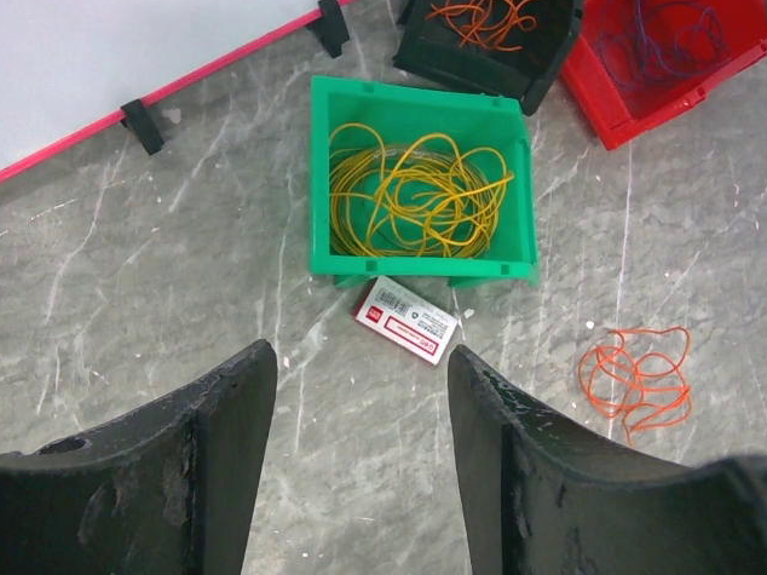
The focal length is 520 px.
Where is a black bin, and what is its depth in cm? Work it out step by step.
Location: (471, 67)
Opposite edges: (396, 54), (567, 54)
Size in the image = 567 - 396 = 171 px
True size: about 12.7 cm
Distance = focal length * true size / size in the image = 520 * 12.7 / 171 = 38.6 cm
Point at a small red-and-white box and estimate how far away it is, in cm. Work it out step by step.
Location: (392, 311)
Opposite edges: (363, 294), (448, 342)
Size in the image = sqrt((448 - 363)^2 + (342 - 294)^2) = 98 px
True size: about 7.1 cm
Distance = focal length * true size / size in the image = 520 * 7.1 / 98 = 37.7 cm
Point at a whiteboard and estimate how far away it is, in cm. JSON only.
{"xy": [7, 73], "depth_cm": 29.0}
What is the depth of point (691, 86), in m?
0.414
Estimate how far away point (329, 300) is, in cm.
37.9
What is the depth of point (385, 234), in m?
0.387
